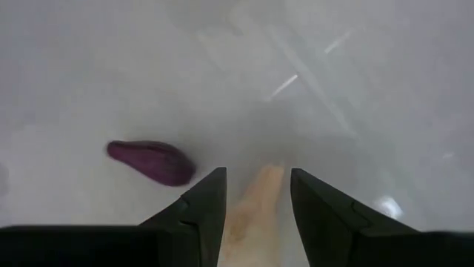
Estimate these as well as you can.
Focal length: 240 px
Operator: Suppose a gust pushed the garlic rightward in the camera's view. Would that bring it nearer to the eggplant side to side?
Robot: No.
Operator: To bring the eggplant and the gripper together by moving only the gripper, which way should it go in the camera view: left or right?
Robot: Left.
